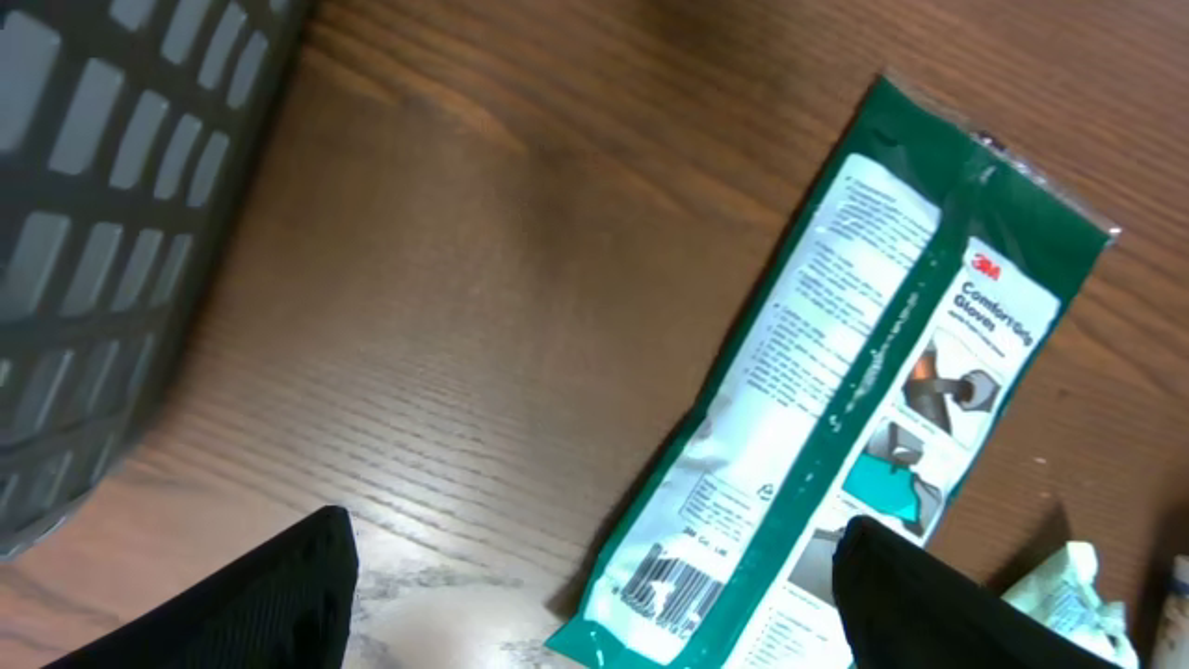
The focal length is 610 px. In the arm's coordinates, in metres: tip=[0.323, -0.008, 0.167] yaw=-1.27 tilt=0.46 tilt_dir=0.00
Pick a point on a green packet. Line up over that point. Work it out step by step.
Green packet: at (922, 279)
Spot straight below the gripper: (540, 402)
Offset right in the image ≈ 0.172 m
Offset up in the image ≈ 0.056 m
Image right, in the arm's axes = (cos(yaw), sin(yaw)) = (cos(-1.27), sin(-1.27)) = (0.296, -0.955)
Image up, in the arm's axes = (-sin(yaw), cos(yaw)) = (0.955, 0.296)
Move = offset right × image right + offset up × image up = 0.172 × (0.296, -0.955) + 0.056 × (0.955, 0.296) = (0.104, -0.148) m
New position = tip + move = (0.323, -0.008) + (0.104, -0.148) = (0.427, -0.156) m
Length of the move = √(0.104² + (-0.148)²) = 0.181 m
Lined up already (within 0.02 m)? 0.181 ≥ 0.02, so no
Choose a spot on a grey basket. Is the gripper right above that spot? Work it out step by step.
Grey basket: at (138, 77)
Spot straight below the gripper: (540, 402)
Offset right in the image ≈ -0.114 m
Offset up in the image ≈ 0.101 m
Image right, in the arm's axes = (cos(yaw), sin(yaw)) = (cos(-1.27), sin(-1.27)) = (0.296, -0.955)
Image up, in the arm's axes = (-sin(yaw), cos(yaw)) = (0.955, 0.296)
Move = offset right × image right + offset up × image up = -0.114 × (0.296, -0.955) + 0.101 × (0.955, 0.296) = (0.063, 0.139) m
New position = tip + move = (0.323, -0.008) + (0.063, 0.139) = (0.386, 0.131) m
Length of the move = √(0.063² + 0.139²) = 0.153 m
Lined up (within 0.02 m)? 0.153 ≥ 0.02, so no
